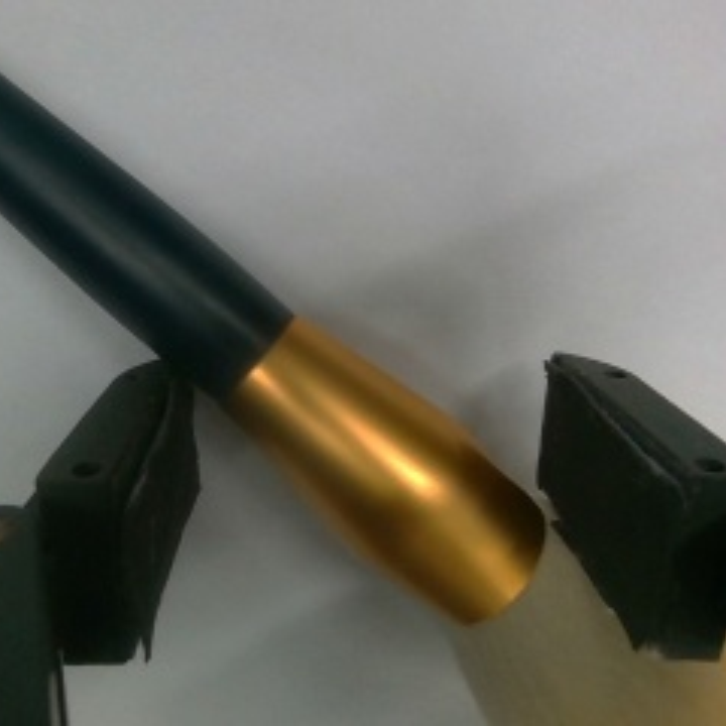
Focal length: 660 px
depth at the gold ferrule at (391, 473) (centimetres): 8
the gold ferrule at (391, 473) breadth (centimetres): 2
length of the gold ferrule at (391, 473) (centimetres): 4
